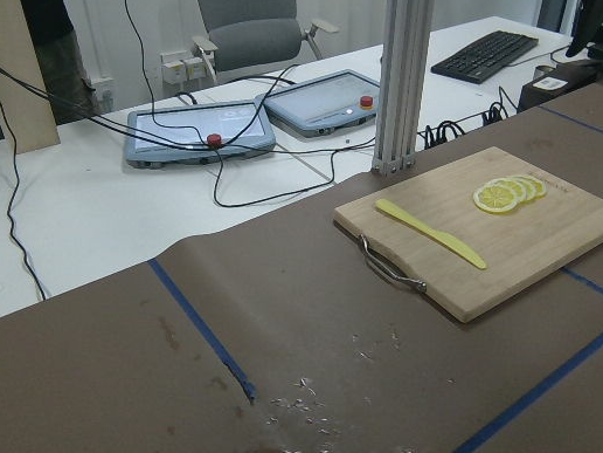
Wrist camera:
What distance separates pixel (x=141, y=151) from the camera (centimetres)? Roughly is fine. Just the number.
106
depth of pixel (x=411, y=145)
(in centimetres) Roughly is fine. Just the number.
83
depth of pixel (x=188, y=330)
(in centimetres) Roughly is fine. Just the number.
58
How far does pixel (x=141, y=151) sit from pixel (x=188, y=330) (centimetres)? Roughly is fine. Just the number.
57
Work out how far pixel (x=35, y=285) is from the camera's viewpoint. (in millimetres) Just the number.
790
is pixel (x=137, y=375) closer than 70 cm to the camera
yes
